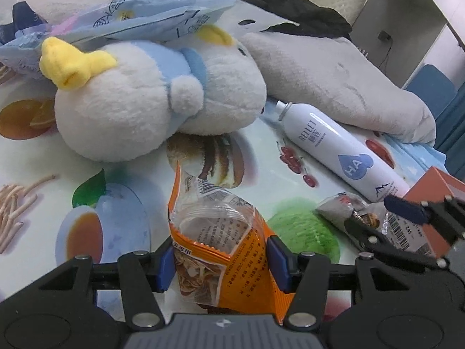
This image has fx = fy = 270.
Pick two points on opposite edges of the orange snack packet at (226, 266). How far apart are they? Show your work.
Actual span ≈ 6.3 cm
Endpoints: (218, 306), (241, 198)
Apparent span = √((241 − 218)² + (306 − 198)²) = 110 px
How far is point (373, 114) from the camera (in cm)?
47.8
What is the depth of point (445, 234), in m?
0.16
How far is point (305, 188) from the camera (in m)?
0.30
